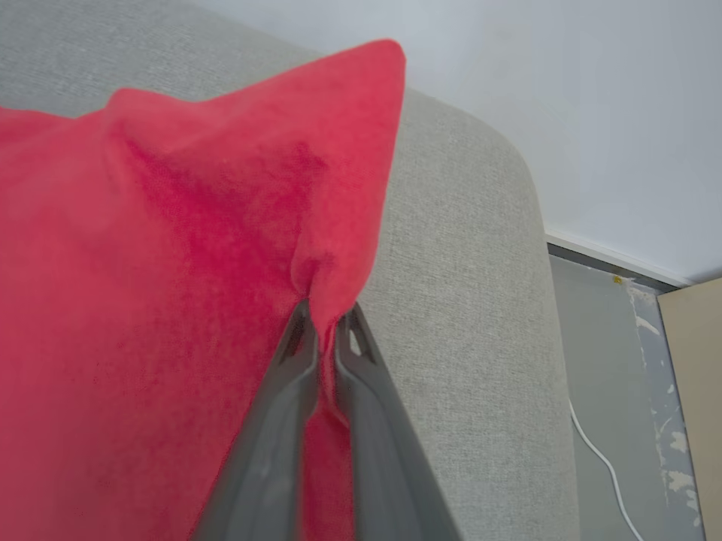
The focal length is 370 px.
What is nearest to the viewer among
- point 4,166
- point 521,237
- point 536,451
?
point 4,166

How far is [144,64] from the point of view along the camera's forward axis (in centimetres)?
21.0

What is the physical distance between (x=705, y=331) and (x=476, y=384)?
0.866m

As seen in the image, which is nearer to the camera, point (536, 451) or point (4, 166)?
point (4, 166)

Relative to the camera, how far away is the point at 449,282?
248 millimetres

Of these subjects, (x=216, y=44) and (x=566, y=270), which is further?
(x=566, y=270)

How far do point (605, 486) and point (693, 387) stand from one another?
0.323m

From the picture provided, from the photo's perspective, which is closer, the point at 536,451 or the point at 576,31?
the point at 536,451

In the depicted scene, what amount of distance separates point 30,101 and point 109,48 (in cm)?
5.6

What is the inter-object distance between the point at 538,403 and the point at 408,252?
135 mm

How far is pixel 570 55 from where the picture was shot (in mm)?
432

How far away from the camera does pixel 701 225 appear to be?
0.671 meters

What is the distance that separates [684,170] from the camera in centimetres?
56.4

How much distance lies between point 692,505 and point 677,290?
17.80 inches

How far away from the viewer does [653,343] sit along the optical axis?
2.797 ft

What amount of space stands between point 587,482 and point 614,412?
0.529ft

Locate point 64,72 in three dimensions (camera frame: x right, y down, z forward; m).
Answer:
(-0.154, -0.104, 0.187)

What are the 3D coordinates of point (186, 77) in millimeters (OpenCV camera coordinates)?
(-103, -114, 219)

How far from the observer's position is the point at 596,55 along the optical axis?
0.429m

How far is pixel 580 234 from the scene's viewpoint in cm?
72.0

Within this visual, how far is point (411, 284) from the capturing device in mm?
232

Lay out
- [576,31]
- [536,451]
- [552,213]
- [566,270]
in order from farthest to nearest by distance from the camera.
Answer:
[566,270]
[552,213]
[576,31]
[536,451]

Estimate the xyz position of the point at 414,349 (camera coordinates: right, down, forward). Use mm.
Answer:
(31, 46, 215)
